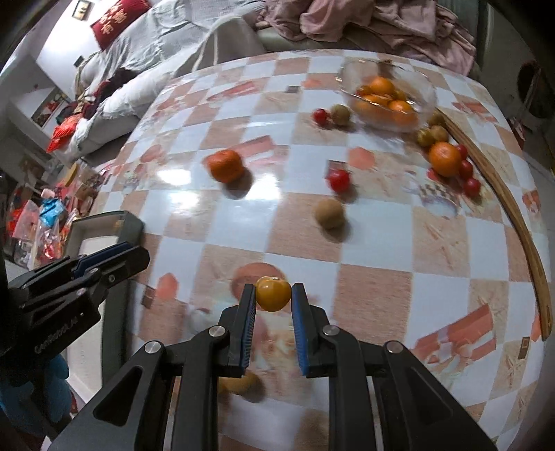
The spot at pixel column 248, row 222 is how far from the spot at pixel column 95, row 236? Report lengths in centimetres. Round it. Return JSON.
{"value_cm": 29}

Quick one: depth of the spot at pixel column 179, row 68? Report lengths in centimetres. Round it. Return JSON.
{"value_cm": 75}

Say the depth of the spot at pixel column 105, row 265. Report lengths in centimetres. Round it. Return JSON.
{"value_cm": 11}

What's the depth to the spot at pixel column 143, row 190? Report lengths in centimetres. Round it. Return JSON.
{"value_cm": 27}

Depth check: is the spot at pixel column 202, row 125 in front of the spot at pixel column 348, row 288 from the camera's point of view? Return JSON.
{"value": false}

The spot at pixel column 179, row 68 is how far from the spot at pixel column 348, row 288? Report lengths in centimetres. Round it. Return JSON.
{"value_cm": 120}

